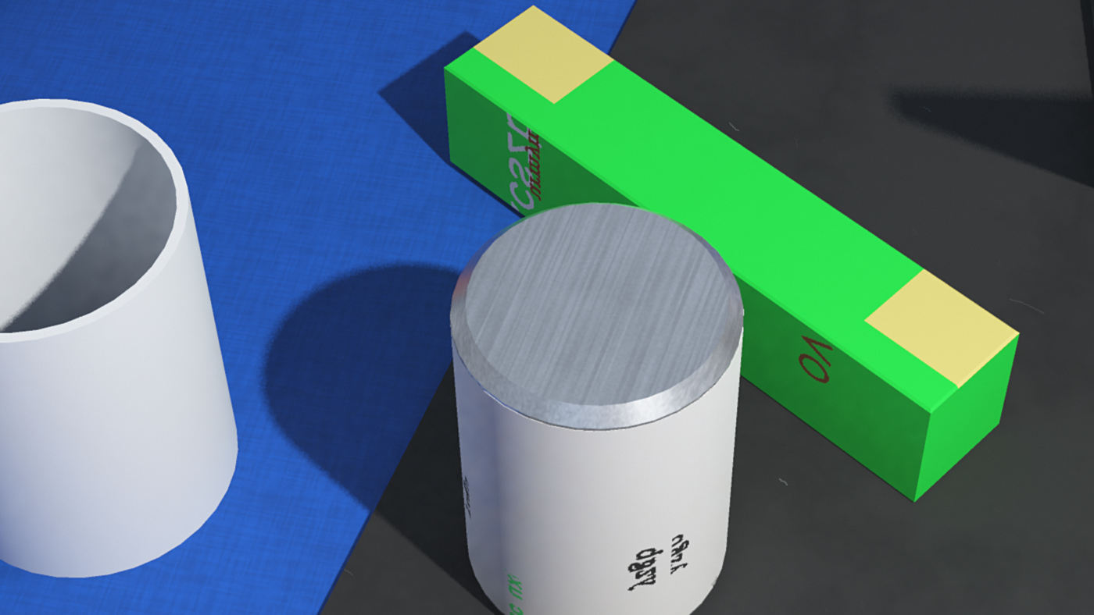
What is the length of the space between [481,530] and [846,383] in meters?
0.12

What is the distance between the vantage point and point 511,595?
24.86 inches

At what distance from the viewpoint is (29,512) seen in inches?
25.11

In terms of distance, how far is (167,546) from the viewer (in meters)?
0.67

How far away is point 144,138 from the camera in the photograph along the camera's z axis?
0.62m

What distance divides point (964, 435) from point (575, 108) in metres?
0.16

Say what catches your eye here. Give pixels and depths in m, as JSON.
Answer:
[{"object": "box", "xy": [781, 244], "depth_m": 0.675}]

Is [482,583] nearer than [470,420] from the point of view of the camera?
No

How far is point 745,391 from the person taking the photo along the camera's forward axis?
2.288 ft

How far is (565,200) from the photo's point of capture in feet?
2.35

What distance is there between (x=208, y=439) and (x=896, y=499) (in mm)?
200

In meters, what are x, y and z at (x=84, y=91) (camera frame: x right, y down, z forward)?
(-0.158, -0.074, 0.788)

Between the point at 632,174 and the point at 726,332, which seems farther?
the point at 632,174

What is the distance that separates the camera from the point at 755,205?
2.248ft

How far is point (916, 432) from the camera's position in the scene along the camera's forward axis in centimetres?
64.7

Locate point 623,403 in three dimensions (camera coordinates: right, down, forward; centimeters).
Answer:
(1.8, 2.3, 55.7)

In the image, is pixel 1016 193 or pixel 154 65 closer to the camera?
pixel 1016 193

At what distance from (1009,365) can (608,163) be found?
0.13 m
